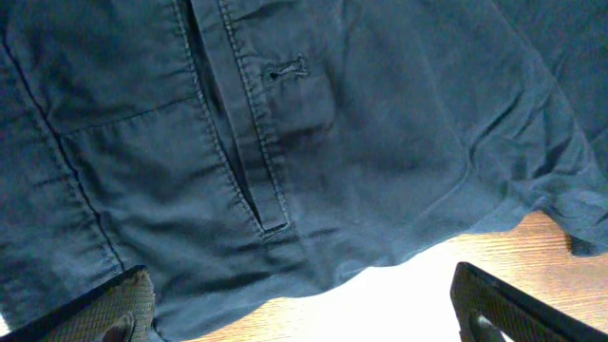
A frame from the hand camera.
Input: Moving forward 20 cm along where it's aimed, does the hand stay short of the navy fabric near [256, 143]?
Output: Nope.
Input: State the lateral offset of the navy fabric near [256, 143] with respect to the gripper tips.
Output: My estimate is 0.9 in left.
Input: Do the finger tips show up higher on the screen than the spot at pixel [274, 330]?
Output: Yep.
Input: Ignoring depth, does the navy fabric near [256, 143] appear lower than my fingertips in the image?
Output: Nope.
